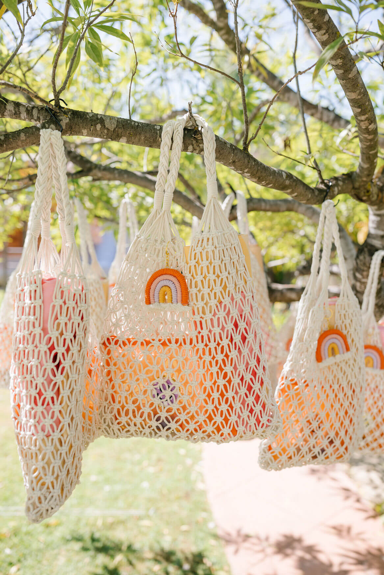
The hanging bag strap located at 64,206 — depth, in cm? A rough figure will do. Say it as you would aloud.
Eighty-one centimetres.
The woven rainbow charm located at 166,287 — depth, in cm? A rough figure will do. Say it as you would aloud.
Eighty-seven centimetres.
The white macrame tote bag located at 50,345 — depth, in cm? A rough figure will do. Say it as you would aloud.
Eighty centimetres.
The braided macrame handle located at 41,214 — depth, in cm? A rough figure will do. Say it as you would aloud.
Eighty-two centimetres.
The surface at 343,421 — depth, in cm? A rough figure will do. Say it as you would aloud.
One hundred four centimetres.
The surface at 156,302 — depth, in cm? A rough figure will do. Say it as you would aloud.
Eighty-seven centimetres.
